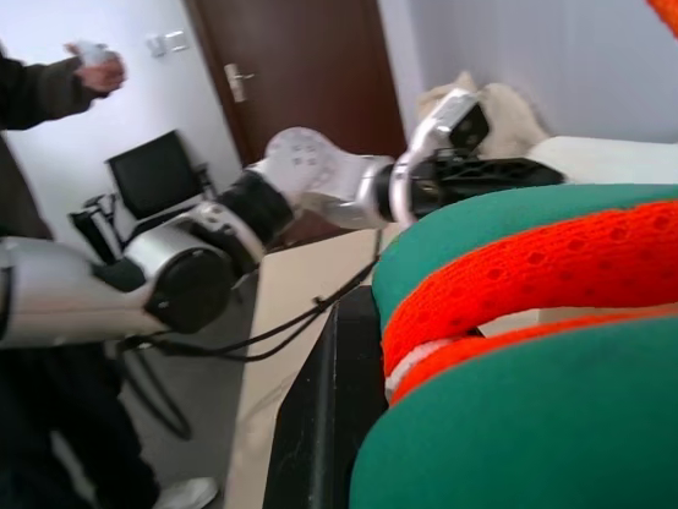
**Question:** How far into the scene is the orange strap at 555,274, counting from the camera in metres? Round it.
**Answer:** Roughly 0.06 m

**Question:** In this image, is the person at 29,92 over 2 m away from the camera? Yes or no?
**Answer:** No

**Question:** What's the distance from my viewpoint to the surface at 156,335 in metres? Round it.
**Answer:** Roughly 0.34 m

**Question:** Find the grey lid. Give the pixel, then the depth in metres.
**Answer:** I can't find the grey lid in this picture.

